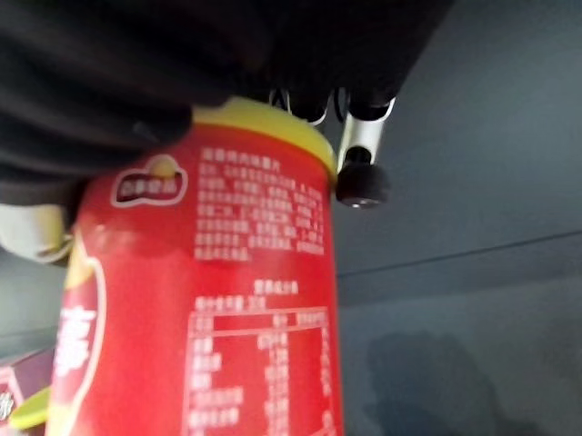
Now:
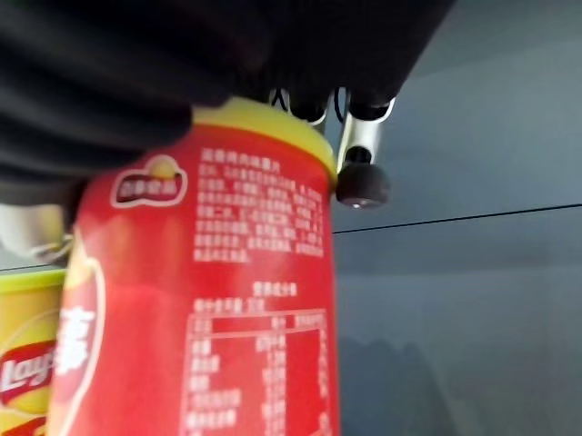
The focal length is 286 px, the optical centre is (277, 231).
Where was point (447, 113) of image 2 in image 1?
[480, 159]
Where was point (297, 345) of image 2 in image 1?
moved
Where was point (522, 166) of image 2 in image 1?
[555, 202]
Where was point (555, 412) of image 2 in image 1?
out of view
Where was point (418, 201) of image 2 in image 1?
[466, 238]
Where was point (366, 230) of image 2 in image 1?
[422, 266]
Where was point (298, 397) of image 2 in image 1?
moved
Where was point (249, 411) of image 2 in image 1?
moved
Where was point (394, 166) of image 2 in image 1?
[438, 209]
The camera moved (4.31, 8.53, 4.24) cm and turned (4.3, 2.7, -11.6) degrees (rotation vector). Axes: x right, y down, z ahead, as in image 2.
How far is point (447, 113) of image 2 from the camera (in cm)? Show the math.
In image 1: (480, 159)
Lens distortion: small
Corrected for the turn = (480, 159) rotated by (-4.3, -2.7, 11.6) degrees = (466, 222)
Disparity in y = 222 - 113 = 109 px
Pixels from centre = 222 - 231 = -9 px
Depth = (focal length · move down - pixels from centre · move ahead) / disparity = (286 · 8.53 - (-9) · 4.24) / 109 = (2439.58 - (-38.16)) / 109 = 2477.74 / 109 = 22.7 cm
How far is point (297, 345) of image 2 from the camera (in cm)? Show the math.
In image 1: it moved, so can't triangulate
Estimated depth ≈ 6.6 cm
